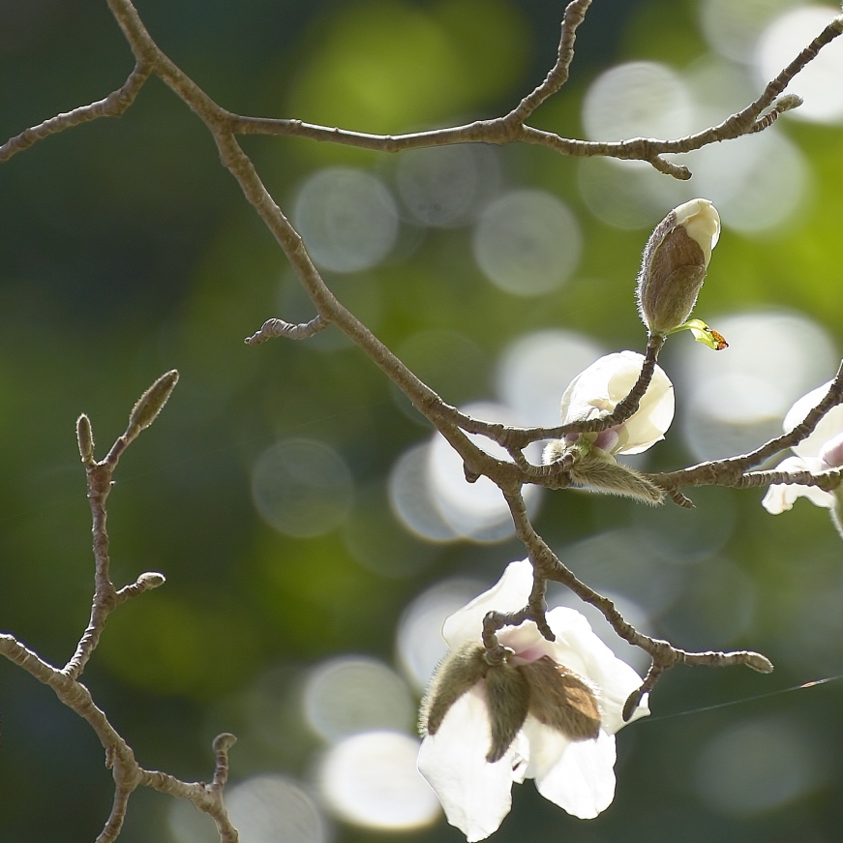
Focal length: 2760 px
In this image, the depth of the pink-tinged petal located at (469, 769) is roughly 730 millimeters.
